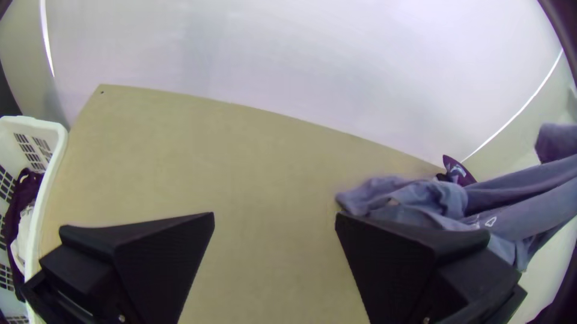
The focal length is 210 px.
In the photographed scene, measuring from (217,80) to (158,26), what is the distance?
211 mm

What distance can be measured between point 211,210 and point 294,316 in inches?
7.59

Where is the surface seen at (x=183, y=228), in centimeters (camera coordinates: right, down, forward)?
(-3.6, 2.5, 7.3)

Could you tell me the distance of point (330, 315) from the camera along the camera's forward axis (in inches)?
9.70

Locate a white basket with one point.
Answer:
[50, 180]

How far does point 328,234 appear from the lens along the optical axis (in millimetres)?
319

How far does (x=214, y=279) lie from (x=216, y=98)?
1.459ft

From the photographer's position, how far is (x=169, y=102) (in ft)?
1.12

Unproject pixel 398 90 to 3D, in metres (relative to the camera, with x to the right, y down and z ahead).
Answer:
(0.359, -0.218, 0.491)

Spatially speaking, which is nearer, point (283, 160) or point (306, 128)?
point (283, 160)

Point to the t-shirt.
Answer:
[414, 198]

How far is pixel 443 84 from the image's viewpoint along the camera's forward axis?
445mm

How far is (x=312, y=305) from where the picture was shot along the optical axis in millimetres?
249

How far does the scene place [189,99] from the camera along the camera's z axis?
35.9cm

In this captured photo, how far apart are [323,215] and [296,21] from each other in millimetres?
384

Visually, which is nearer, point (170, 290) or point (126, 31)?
point (170, 290)

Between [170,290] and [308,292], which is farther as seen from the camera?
[308,292]

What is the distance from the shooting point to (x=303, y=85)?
1.632ft

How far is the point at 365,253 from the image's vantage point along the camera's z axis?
0.08m
